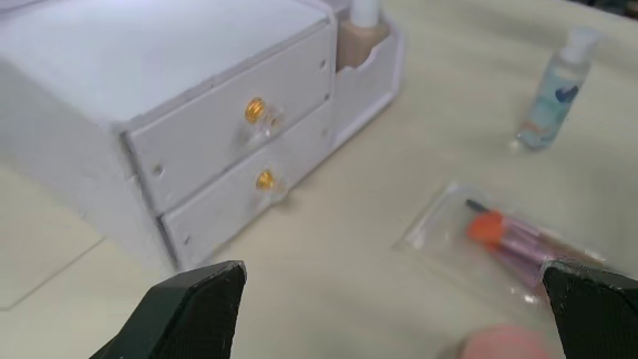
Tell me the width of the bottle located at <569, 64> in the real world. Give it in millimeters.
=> ~31 millimeters.
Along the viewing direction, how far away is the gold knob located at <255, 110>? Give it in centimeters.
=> ~25 centimeters.
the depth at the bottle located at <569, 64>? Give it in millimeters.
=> ~348 millimeters.
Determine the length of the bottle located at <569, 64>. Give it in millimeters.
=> ~110 millimeters.
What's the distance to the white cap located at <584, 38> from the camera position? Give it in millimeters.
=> ~336 millimeters.
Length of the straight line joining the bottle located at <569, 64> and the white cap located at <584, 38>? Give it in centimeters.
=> ~2 centimeters.
